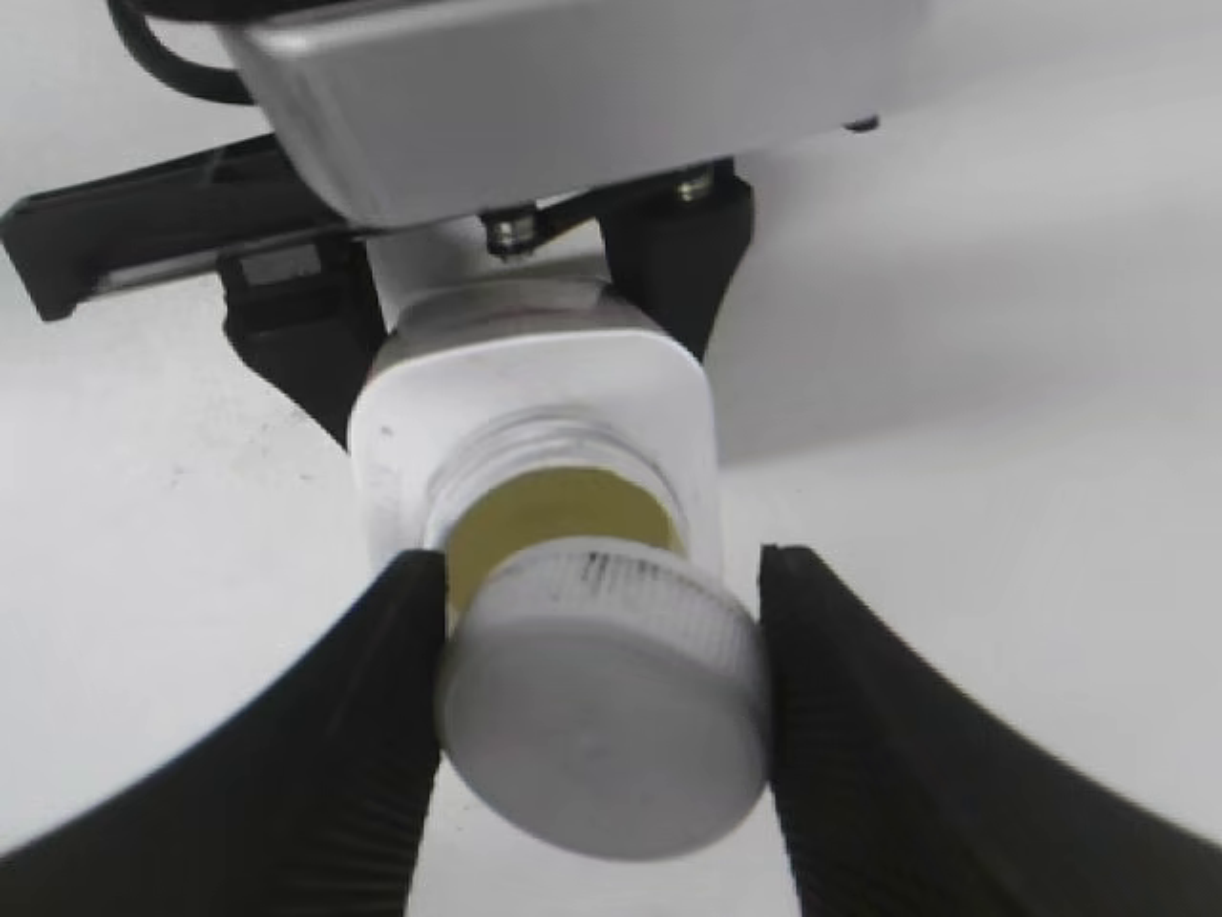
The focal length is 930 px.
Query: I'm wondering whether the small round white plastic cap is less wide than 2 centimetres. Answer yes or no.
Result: no
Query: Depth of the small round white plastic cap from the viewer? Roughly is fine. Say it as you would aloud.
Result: ten centimetres
